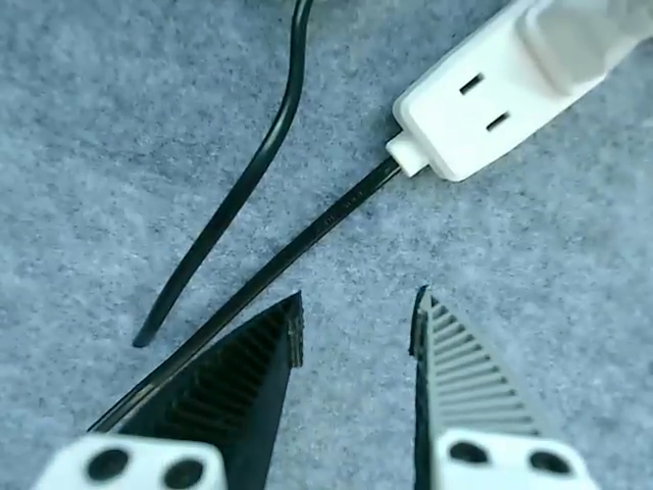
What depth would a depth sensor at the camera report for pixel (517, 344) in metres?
About 0.155 m

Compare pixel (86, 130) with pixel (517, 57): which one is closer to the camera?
Pixel (517, 57)

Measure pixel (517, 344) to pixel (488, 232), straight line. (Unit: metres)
About 0.041 m

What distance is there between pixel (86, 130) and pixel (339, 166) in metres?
About 0.076 m

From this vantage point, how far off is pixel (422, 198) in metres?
About 0.141 m

